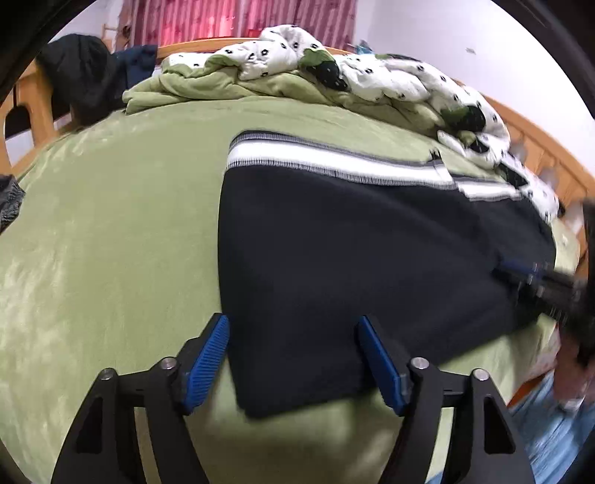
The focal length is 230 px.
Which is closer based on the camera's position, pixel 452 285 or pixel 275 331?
pixel 275 331

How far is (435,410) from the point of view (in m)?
0.048

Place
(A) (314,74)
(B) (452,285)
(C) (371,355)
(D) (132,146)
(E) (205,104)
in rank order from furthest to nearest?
(A) (314,74)
(E) (205,104)
(D) (132,146)
(B) (452,285)
(C) (371,355)

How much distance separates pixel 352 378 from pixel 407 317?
2.14 inches

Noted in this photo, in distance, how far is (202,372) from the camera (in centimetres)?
7.6

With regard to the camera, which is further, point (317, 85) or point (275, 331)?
point (317, 85)

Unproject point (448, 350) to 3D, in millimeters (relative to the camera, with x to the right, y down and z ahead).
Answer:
(103, 61, 119)

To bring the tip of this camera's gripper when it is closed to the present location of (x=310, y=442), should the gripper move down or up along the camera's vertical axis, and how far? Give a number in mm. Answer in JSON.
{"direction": "down", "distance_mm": 57}

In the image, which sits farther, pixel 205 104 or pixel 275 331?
pixel 205 104

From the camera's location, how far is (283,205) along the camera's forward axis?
0.578 ft

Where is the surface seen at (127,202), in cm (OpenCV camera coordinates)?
(-17.4, -5.9, 18.8)

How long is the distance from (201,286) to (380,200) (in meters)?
0.168

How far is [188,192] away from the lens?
20.8 cm

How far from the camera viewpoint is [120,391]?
0.056 m

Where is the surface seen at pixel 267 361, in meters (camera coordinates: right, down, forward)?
(-0.013, 0.050, 0.104)

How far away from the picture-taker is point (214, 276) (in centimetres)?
14.6

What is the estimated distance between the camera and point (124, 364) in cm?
9.4

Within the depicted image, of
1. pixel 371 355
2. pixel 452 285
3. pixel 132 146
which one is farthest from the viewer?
pixel 132 146

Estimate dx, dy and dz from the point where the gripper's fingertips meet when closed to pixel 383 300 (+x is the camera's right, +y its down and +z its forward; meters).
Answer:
(0.056, -0.009, 0.004)

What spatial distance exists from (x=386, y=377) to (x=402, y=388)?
0.012 m

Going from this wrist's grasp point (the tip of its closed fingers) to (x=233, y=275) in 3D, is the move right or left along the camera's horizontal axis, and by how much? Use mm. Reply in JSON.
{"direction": "left", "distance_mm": 36}

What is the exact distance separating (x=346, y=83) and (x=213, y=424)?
0.861 m

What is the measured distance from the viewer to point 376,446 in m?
0.087

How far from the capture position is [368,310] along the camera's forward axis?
0.422ft

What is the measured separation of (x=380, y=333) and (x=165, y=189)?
9.27 inches

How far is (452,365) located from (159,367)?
0.173m

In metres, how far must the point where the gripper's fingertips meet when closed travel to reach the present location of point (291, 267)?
0.031
